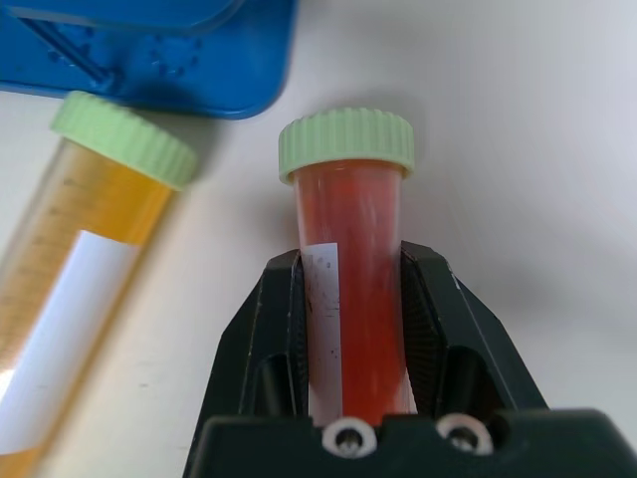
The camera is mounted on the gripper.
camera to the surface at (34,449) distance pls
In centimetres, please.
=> 10.3 cm from the camera.
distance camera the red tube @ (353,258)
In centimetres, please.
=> It's 8.4 cm away.
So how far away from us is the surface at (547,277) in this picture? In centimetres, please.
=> 11.2 cm.
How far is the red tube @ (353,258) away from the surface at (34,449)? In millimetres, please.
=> Just about 98 mm.
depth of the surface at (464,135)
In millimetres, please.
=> Estimated at 117 mm.
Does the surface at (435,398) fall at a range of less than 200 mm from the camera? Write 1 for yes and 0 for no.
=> 1
